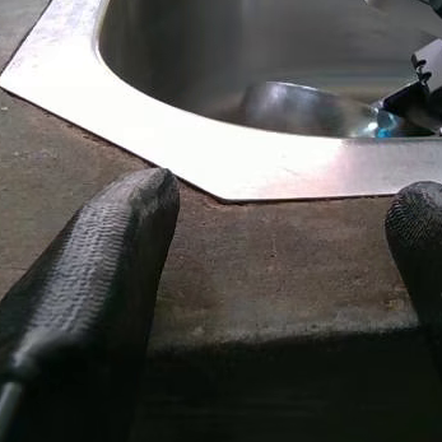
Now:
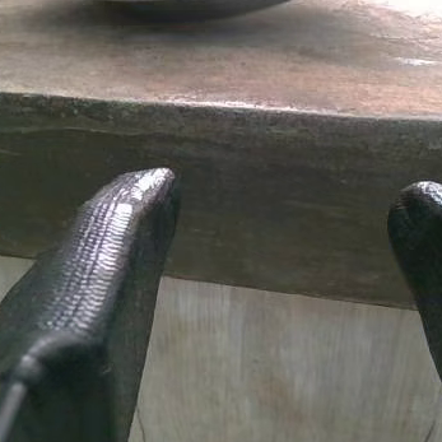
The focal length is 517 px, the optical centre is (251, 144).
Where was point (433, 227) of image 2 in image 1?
on the gripper
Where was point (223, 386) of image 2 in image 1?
out of view
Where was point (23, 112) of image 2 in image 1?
out of view
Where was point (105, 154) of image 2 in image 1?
out of view
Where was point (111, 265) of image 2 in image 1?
on the gripper
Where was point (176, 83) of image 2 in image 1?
out of view
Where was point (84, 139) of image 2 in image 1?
out of view
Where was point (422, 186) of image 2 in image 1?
on the gripper
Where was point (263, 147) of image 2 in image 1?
out of view
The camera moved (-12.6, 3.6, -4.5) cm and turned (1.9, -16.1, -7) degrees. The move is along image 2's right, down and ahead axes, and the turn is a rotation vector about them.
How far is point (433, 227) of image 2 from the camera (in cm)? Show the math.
Same point in image 1: it moves with the camera, so can't triangulate
Depth by eye ≈ 8.5 cm
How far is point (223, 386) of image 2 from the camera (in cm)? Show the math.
Same point in image 1: out of view, so can't triangulate
Depth by eye ≈ 27.4 cm
